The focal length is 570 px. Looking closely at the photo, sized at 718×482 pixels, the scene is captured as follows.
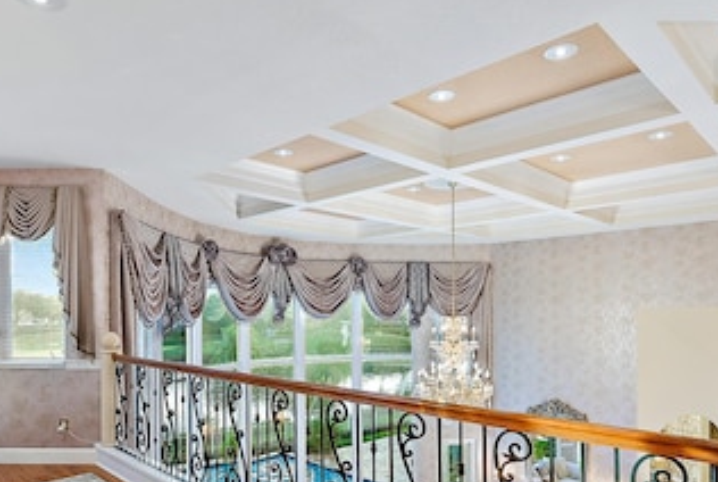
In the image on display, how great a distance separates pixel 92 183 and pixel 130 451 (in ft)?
7.93

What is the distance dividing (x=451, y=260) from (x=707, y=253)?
11.2 feet

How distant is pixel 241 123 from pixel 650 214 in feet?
17.3

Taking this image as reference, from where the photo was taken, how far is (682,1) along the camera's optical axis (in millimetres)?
2388

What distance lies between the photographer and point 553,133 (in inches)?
160

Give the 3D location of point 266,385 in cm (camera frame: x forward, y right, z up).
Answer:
(293, -50, -78)

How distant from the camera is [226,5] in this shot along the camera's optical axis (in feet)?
8.24

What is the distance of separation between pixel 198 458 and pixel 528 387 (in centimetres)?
584

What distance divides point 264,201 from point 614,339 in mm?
4908

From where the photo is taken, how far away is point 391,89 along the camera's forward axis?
127 inches

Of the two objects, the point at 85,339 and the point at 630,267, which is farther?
the point at 630,267

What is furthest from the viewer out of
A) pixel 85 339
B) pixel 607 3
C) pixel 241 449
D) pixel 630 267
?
pixel 630 267

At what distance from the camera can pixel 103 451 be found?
4.56 m

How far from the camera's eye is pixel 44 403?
16.1 feet

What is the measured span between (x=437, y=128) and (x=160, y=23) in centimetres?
241

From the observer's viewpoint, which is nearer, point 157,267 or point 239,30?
point 239,30

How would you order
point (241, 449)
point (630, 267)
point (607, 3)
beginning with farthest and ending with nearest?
point (630, 267), point (241, 449), point (607, 3)

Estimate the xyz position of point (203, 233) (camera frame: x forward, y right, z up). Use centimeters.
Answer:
(679, -189, 5)

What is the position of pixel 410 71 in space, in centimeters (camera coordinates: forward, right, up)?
(303, 25, 83)

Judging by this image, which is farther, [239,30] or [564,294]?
[564,294]

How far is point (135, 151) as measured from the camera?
4543 mm

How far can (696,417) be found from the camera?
704 cm

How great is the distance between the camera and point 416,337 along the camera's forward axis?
9485 millimetres
